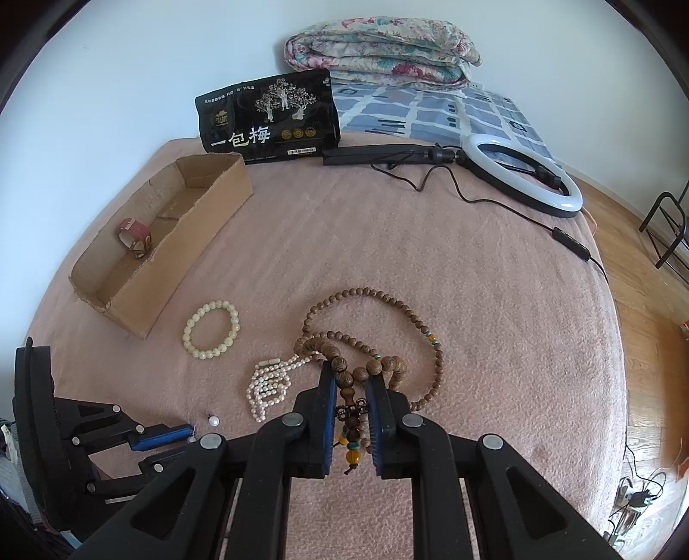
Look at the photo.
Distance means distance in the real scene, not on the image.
1. The spot at pixel (244, 111) and the spot at pixel (420, 79): distance?
It's about 78.0 cm.
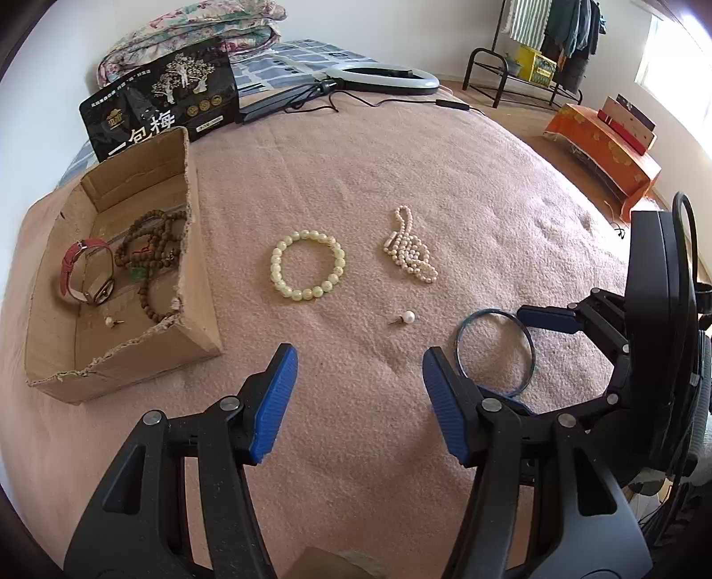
2. The spot at pixel (232, 316) and the spot at pixel (394, 468): distance?
It's about 14.7 cm.
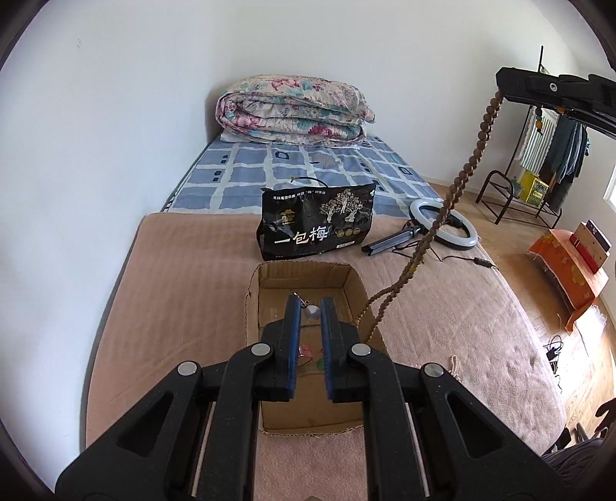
3. The spot at pixel (233, 332) and the spot at pixel (182, 123): distance?
It's about 68.0 cm.
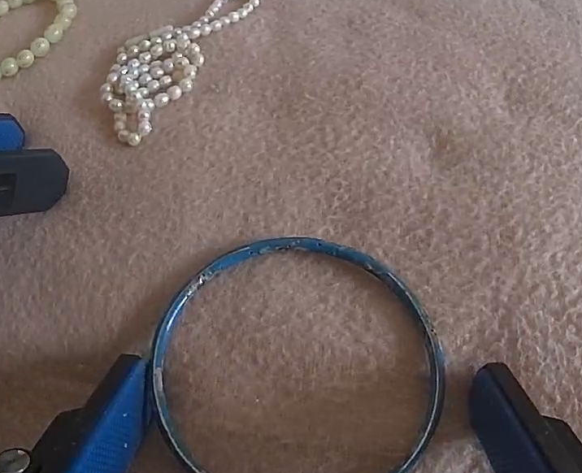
4. The spot at pixel (368, 305) and the spot at pixel (49, 108): distance?
It's about 12.6 cm.
